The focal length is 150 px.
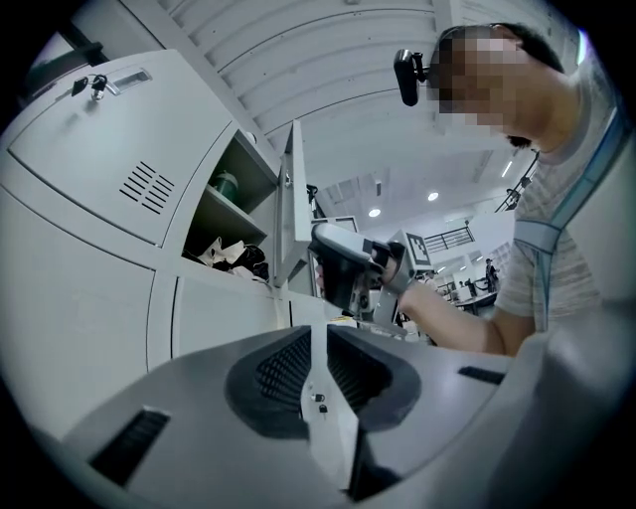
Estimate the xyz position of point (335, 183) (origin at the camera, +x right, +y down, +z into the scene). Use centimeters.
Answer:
(17.9, -79.1, 156.3)

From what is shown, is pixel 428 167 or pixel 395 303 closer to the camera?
pixel 395 303

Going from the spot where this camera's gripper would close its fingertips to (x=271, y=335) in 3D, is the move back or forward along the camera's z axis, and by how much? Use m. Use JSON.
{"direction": "back", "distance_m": 0.022}

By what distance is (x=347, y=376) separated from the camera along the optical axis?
0.276 ft

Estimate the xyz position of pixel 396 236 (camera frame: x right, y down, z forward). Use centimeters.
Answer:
(11.9, -2.9, 21.7)

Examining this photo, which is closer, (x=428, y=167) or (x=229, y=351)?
(x=229, y=351)

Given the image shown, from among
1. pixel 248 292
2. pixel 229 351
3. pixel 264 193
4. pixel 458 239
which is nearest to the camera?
pixel 229 351

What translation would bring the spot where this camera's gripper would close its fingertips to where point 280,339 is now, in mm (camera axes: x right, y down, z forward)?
(-31, -2, -27)

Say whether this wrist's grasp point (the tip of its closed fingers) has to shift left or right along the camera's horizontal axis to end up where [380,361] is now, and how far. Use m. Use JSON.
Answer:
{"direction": "right", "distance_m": 0.020}

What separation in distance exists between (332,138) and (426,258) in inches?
64.01

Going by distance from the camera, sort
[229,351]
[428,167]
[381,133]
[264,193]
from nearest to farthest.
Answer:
1. [229,351]
2. [264,193]
3. [381,133]
4. [428,167]

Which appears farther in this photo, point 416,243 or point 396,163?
point 396,163

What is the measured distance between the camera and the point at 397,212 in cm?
556.6

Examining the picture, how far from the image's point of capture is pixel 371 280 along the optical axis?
0.719 feet

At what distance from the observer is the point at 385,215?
226.72 inches

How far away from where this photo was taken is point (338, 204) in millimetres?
5166

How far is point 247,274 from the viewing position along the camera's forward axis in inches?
12.83

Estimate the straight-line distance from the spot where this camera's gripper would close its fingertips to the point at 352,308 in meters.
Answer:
0.117

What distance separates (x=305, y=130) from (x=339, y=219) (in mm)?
1109

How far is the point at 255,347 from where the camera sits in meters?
0.070

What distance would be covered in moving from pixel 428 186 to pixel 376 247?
20.304 feet

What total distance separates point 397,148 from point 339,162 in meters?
0.646

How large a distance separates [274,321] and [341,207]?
5.384m

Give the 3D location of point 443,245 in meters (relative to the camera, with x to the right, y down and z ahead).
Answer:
(5.162, -0.410, 5.196)

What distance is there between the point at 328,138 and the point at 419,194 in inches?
201.41

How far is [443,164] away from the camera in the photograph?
351.2 cm

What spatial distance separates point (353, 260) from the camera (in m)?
0.200
